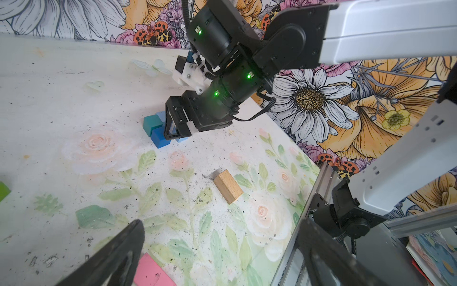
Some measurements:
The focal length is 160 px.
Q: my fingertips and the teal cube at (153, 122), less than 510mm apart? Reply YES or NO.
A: YES
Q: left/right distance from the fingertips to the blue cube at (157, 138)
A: 132mm to the left
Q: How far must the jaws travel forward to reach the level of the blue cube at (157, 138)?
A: 240mm
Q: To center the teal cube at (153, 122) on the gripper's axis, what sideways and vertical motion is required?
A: 148mm to the left, then 42mm down
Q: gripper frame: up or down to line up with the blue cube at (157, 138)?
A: down
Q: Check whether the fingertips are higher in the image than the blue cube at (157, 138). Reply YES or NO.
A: NO
